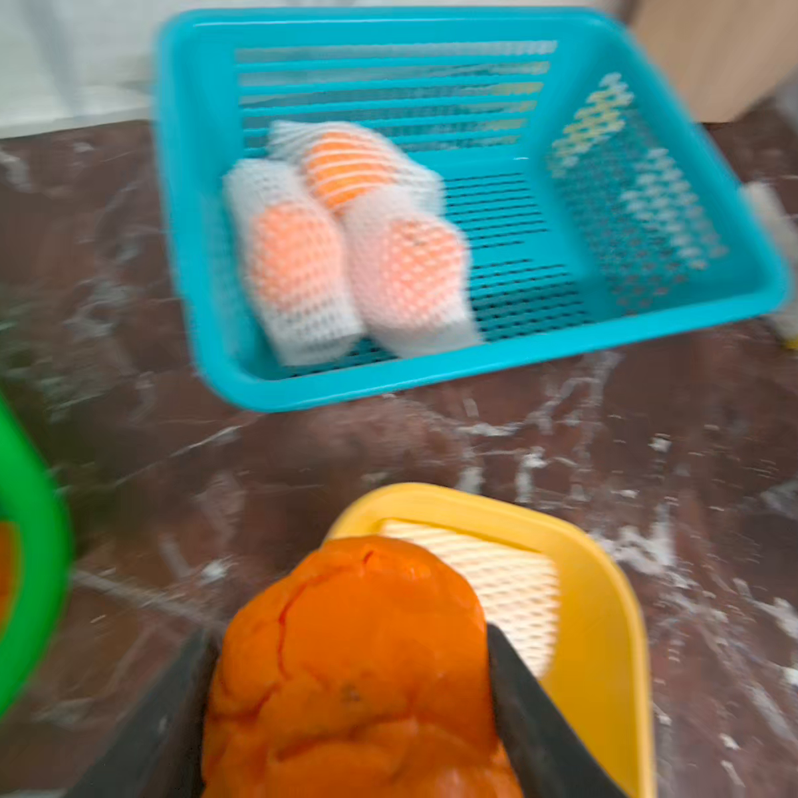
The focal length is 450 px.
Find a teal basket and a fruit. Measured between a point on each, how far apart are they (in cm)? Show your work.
Teal basket: at (622, 247), depth ≈ 35.5 cm
Fruit: at (352, 685), depth ≈ 7.4 cm
Gap across the image ≈ 26.8 cm
Depth gap = 35.5 − 7.4 = 28.1 cm
Distance = √(gap across the image² + depth gap²) = √(26.8² + 28.1²) = 38.8 cm
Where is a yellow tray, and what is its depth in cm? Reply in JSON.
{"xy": [596, 683], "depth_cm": 22.9}
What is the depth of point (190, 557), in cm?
26.7
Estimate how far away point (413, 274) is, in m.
0.28
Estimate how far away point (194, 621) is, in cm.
25.5
